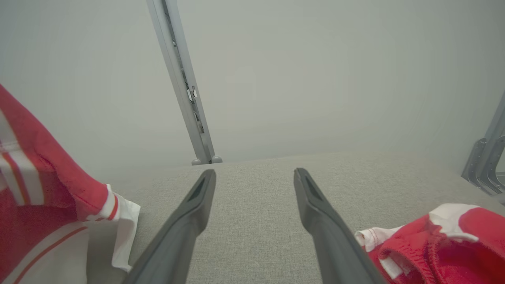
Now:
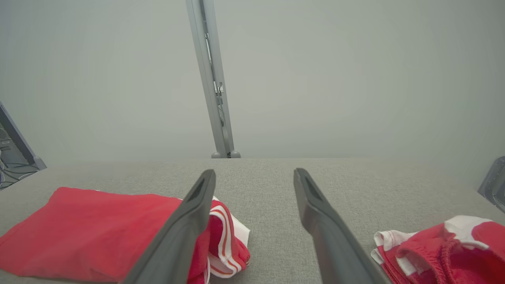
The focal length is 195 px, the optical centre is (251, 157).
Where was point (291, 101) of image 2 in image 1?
[268, 100]
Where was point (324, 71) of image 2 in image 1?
[297, 68]
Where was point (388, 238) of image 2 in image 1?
[369, 237]
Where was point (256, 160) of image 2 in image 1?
[233, 164]
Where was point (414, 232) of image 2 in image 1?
[398, 227]
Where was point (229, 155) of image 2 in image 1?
[210, 161]
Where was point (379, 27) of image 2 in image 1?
[347, 19]
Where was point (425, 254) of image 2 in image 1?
[410, 253]
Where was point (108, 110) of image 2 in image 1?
[78, 125]
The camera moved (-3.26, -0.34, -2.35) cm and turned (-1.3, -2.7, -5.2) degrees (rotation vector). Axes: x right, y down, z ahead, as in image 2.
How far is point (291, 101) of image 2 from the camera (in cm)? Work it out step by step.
Match in image 1: (268, 100)
Lens distortion: small
Without the rotation = (268, 100) rotated by (1.3, 2.7, 5.2) degrees = (283, 97)
Parallax in x = 283 - 291 = -8 px, too small to triangulate
Depth ~ 64.5 cm
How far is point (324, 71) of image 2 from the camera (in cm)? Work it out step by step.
Match in image 1: (297, 68)
Lens distortion: small
Without the rotation = (297, 68) rotated by (1.3, 2.7, 5.2) degrees = (316, 66)
Parallax in x = 316 - 324 = -8 px, too small to triangulate
Depth ~ 58.5 cm
